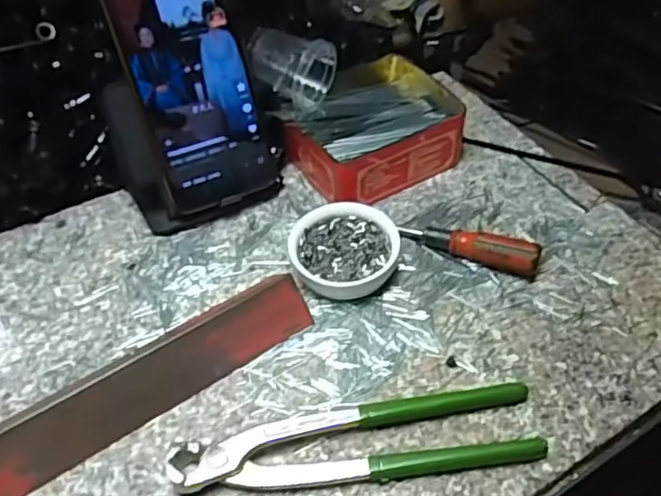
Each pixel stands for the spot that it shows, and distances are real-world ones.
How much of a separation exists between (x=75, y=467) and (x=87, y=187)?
22.2cm

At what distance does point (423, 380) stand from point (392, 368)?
0.068ft

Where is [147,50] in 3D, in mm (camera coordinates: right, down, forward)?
(-112, -122, 409)

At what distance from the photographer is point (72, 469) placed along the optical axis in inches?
13.56

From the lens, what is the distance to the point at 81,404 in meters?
0.347

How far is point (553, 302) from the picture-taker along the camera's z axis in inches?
16.05

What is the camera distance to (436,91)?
19.97 inches

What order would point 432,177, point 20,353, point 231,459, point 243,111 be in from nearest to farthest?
1. point 231,459
2. point 20,353
3. point 243,111
4. point 432,177

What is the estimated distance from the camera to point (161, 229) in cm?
46.0

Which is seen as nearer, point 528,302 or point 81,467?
point 81,467

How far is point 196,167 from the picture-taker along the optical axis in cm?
44.4

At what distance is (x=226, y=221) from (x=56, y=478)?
0.679ft

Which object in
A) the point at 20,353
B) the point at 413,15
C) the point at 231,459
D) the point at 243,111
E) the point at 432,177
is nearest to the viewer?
the point at 231,459

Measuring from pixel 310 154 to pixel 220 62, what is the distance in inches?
3.51

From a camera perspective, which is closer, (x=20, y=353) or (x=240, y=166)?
(x=20, y=353)

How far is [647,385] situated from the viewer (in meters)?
0.360

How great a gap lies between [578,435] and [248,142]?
293 mm

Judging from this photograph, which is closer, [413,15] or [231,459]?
[231,459]

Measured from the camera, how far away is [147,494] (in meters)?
0.330

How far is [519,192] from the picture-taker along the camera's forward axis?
1.583 ft

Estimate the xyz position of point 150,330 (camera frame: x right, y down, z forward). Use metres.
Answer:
(-0.114, 0.054, 0.406)

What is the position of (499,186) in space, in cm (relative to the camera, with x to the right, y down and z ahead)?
(13.5, -4.8, 48.9)

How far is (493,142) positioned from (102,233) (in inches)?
12.57
